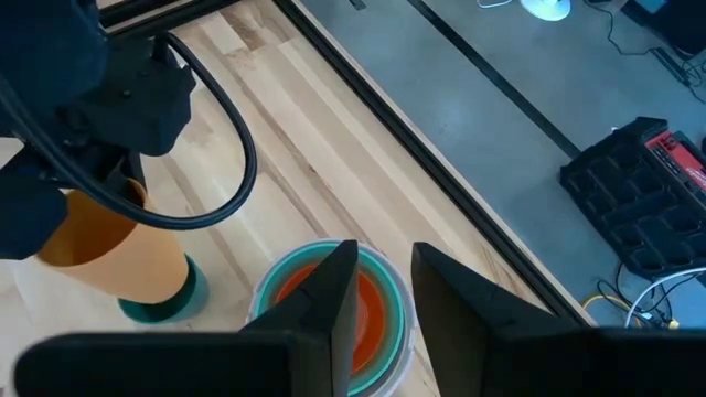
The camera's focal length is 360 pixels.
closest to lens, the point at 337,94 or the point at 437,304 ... The point at 437,304.
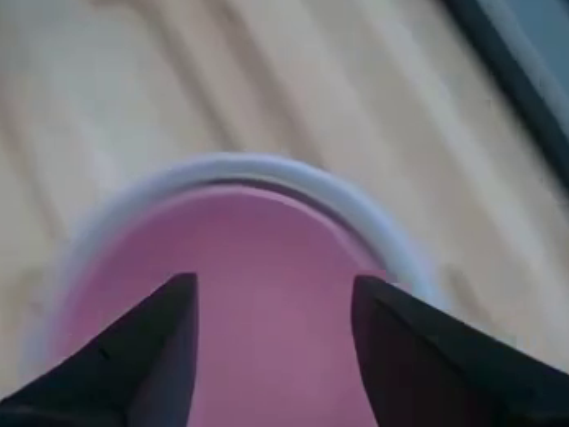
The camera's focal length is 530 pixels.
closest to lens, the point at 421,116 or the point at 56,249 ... The point at 56,249.
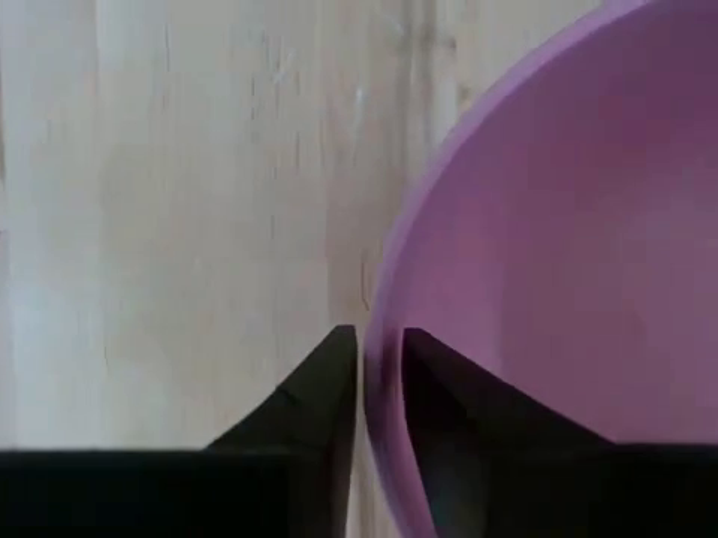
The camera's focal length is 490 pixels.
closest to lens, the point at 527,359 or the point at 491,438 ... The point at 491,438.
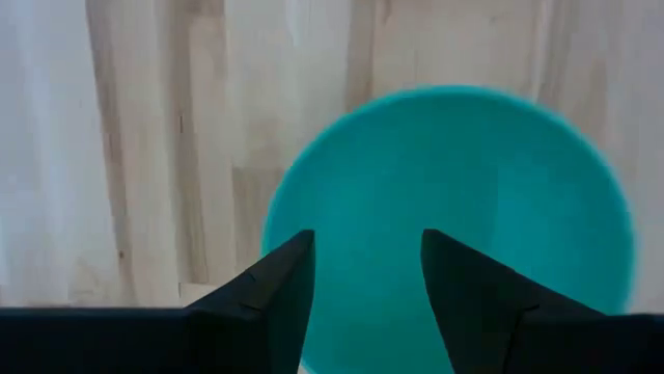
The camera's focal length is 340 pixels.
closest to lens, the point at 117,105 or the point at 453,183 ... The point at 453,183.
